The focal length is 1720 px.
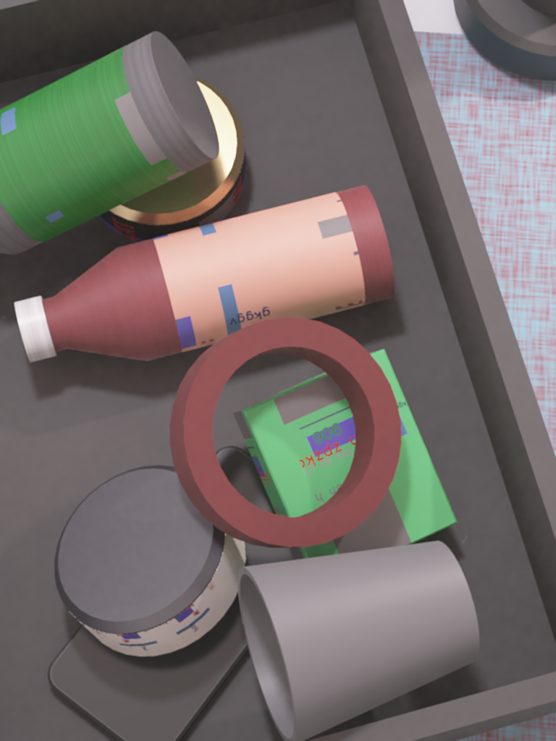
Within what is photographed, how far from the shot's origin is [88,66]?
799 millimetres

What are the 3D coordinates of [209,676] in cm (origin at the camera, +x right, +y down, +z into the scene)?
(-3.2, 14.3, 80.2)

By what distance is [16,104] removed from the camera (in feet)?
2.647

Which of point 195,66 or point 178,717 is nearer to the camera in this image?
point 178,717

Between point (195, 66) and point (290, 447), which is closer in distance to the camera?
point (290, 447)

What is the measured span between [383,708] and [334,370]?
6.38 inches

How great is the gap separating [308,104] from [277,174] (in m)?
0.043

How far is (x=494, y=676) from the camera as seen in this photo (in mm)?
811

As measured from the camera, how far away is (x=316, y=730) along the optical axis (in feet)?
2.369

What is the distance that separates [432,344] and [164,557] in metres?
0.184

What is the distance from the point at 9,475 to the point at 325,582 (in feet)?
0.642

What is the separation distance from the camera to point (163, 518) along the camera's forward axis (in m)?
0.783

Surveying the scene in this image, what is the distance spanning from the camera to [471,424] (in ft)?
2.782

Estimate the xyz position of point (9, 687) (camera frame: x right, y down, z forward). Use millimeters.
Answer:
(-127, 149, 809)

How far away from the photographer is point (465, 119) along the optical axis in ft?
2.957

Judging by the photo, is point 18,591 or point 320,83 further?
point 320,83

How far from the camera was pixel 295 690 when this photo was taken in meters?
0.702
